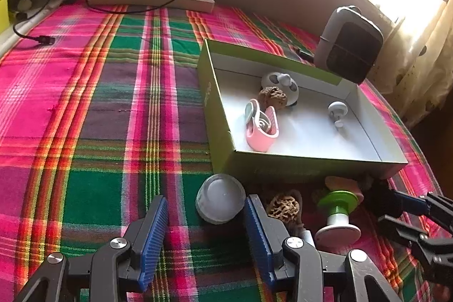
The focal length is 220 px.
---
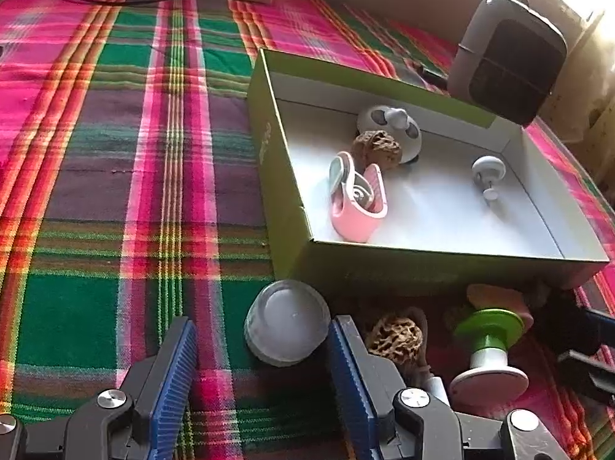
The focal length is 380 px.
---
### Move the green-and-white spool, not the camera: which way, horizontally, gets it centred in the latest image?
Left

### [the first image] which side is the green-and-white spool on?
Right

